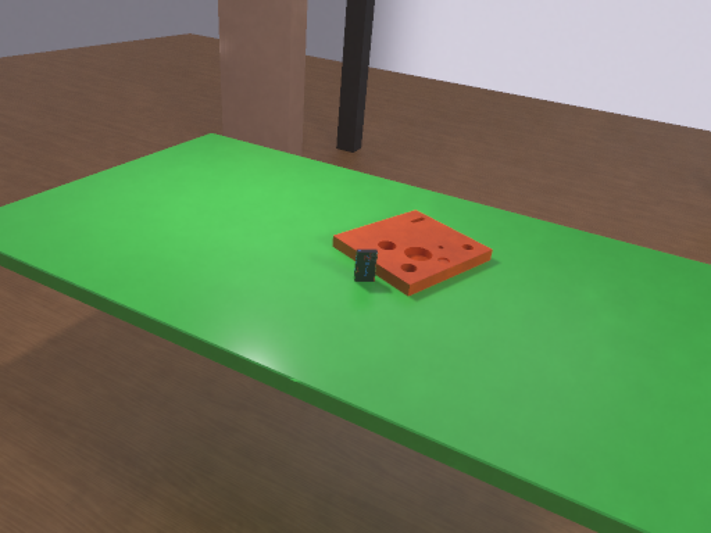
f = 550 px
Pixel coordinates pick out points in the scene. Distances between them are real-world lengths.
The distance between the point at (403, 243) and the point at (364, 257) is 123mm.
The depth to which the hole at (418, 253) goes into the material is 15mm.
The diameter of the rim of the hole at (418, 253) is 47mm.
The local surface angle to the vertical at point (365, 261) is 0 deg.
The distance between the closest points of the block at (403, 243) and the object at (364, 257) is 9mm.
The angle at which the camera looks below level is 31 deg.
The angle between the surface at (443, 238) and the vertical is 90 deg.
